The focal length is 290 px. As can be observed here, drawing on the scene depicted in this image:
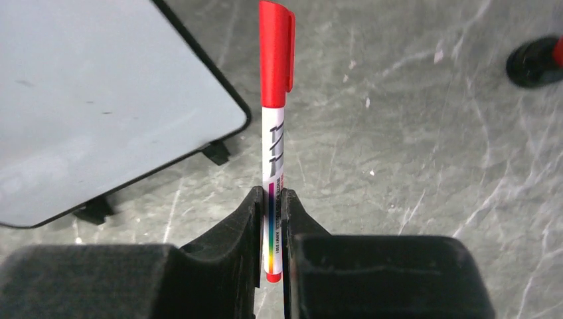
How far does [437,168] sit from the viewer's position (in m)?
0.270

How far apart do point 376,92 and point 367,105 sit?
0.047 feet

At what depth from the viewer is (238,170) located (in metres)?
0.301

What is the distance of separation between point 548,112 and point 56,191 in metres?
0.464

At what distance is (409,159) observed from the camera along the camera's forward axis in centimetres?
27.4

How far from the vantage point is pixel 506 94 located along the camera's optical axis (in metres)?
0.257

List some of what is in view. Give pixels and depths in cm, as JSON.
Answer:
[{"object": "marker", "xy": [274, 126], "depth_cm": 12.9}]

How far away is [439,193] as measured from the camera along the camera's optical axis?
0.890 feet

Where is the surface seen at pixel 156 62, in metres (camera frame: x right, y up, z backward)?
(-0.088, 0.065, -0.193)

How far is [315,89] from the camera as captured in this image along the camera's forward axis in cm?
28.4

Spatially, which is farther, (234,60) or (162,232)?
(162,232)

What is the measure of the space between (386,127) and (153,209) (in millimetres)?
262

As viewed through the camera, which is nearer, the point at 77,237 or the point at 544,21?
the point at 544,21

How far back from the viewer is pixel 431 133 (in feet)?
0.883

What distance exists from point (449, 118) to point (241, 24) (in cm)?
22.2

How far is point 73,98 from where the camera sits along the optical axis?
0.201 meters

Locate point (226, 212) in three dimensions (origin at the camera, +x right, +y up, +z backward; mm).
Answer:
(-64, -57, -306)

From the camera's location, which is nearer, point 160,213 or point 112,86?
point 112,86
